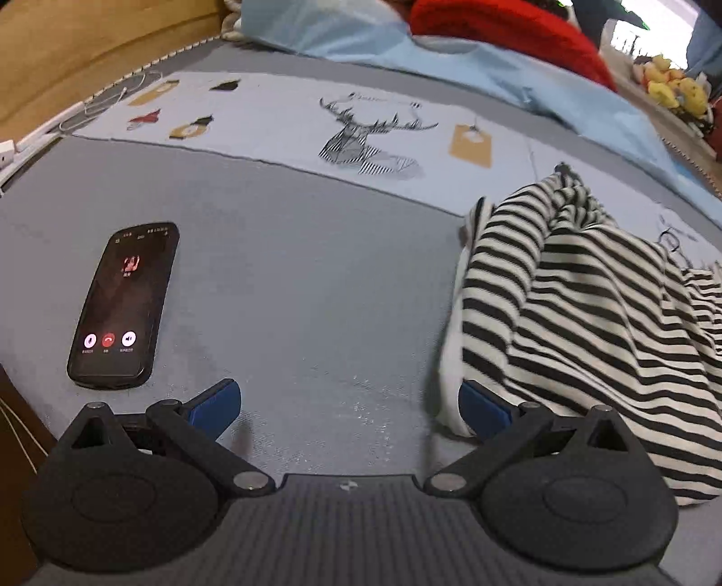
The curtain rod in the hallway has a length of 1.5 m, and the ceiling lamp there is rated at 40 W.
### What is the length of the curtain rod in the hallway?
1.5 m

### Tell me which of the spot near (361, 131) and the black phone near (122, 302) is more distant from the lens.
the spot near (361, 131)

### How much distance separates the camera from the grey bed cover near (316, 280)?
26.0 centimeters

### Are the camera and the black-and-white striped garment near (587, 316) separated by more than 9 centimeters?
yes

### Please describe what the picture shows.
A black gripper with two fingers is positioned over a grey surface on which lie a black phone, a black-and-white striped garment and a white printed strip bearing a deer design.

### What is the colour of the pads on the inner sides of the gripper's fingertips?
Blue

